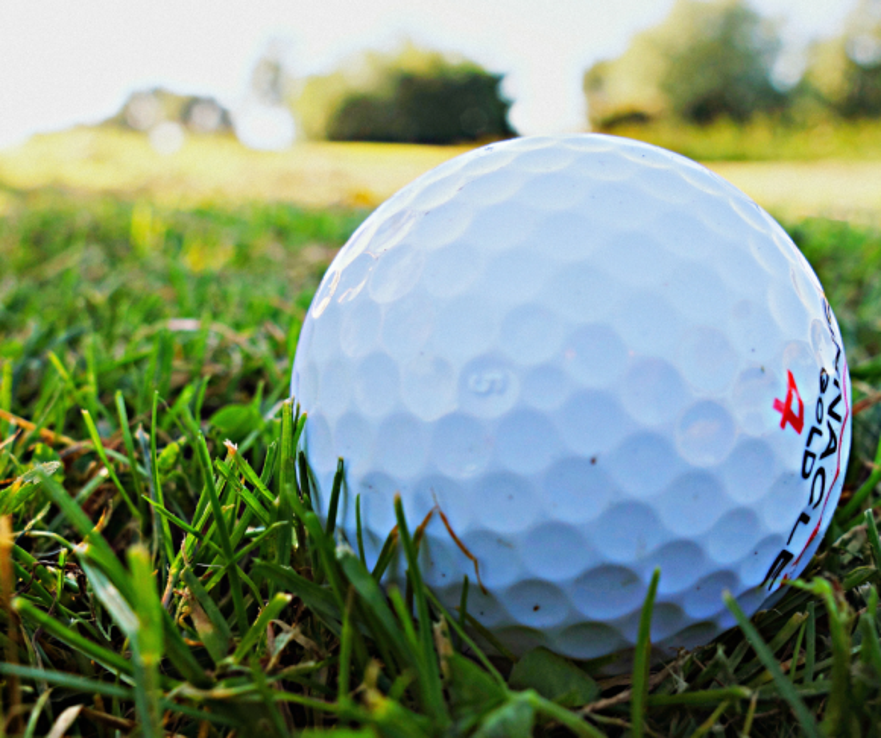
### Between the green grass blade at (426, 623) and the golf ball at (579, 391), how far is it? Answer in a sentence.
The 3D distance between the golf ball at (579, 391) and the green grass blade at (426, 623) comes to 2.0 cm.

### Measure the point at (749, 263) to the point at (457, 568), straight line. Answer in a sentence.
A straight line from the point at (749, 263) to the point at (457, 568) would be 3.4 cm long.

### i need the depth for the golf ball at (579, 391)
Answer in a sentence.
Looking through the camera, the golf ball at (579, 391) is about 7.3 cm away.

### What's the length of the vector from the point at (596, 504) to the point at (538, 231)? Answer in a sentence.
A straight line from the point at (596, 504) to the point at (538, 231) would be 2.2 cm long.

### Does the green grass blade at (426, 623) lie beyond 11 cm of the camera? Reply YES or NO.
NO

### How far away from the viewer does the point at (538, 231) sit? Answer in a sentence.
Relative to the camera, the point at (538, 231) sits at a depth of 7.7 cm.

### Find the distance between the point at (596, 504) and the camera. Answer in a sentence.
The camera's distance to the point at (596, 504) comes out to 7.2 cm.

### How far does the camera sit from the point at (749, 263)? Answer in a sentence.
The estimated depth of the point at (749, 263) from the camera is 7.8 cm.

